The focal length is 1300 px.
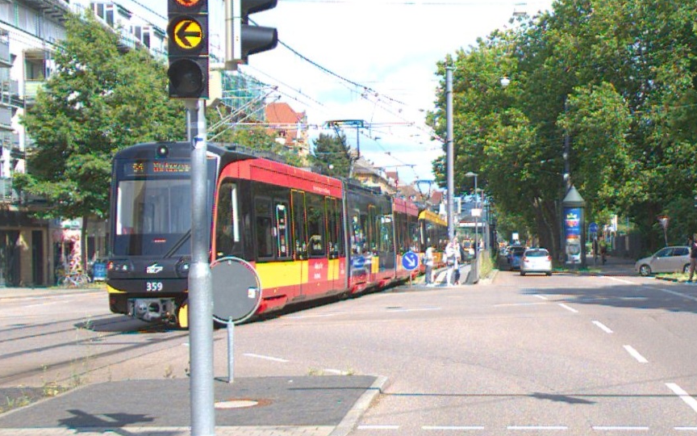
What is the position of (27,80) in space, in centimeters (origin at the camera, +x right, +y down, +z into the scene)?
(-1803, -744, 7719)

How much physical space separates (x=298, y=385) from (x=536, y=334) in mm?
9633

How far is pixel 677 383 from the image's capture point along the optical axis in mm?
13949

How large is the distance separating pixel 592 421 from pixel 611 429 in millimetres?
632

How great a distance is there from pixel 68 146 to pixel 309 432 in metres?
60.2

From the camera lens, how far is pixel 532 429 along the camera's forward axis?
1042cm

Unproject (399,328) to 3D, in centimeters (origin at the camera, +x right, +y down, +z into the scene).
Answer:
(96, 197, 2445)

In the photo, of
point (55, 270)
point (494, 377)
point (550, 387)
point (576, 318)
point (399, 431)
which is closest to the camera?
point (399, 431)

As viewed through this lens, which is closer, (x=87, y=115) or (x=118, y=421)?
(x=118, y=421)

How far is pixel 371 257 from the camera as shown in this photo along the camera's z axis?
146 feet

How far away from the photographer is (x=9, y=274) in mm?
73666

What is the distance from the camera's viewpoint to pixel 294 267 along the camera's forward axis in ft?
97.8

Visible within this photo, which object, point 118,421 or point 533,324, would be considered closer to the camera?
point 118,421

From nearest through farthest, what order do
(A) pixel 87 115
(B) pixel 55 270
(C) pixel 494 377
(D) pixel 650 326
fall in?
(C) pixel 494 377 → (D) pixel 650 326 → (A) pixel 87 115 → (B) pixel 55 270

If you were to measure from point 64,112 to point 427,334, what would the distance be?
51166 millimetres

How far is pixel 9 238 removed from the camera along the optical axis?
74.0m

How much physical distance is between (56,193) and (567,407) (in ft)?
196

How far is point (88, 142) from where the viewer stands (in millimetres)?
69479

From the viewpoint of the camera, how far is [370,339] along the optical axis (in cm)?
2163

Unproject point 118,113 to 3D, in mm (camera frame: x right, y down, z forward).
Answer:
(-11479, -5019, 68159)

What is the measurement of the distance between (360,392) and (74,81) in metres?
61.7

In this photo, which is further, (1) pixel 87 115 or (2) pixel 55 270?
(2) pixel 55 270

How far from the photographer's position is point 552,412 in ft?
37.8
